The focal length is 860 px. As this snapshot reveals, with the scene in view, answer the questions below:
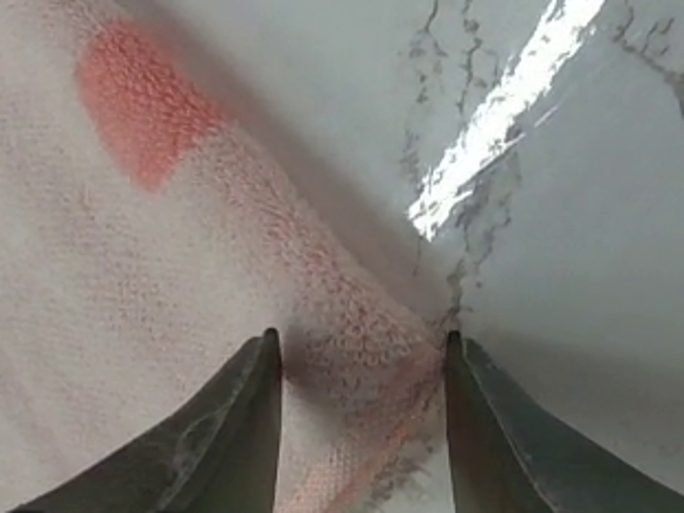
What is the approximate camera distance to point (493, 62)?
140 millimetres

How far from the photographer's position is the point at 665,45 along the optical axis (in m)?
0.124

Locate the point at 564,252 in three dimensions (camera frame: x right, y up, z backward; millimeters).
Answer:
(36, 1, -138)

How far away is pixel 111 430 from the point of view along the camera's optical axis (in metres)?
0.200

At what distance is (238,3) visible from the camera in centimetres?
16.9

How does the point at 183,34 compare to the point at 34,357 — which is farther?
the point at 34,357

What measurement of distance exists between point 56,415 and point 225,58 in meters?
0.098

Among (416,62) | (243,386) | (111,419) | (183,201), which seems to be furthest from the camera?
(111,419)

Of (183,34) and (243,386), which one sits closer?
(243,386)

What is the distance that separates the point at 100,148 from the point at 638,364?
0.115 meters

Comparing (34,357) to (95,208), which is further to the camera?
(34,357)

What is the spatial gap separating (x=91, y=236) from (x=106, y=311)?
17 millimetres

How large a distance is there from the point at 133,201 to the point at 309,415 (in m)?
0.058

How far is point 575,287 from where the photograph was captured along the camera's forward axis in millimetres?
138

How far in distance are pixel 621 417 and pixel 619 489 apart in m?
0.056

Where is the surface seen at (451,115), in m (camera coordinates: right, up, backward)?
(0.019, 0.024, -0.146)

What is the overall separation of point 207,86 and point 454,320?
0.071 meters

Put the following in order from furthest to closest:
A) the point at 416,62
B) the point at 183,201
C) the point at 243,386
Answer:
the point at 183,201 > the point at 416,62 > the point at 243,386

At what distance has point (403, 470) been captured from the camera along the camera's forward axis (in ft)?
0.539

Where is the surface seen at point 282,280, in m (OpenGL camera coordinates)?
(-0.011, -0.004, -0.159)

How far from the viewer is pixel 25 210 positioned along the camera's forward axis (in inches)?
7.98

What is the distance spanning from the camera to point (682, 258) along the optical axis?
0.419ft

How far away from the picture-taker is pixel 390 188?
15.6cm
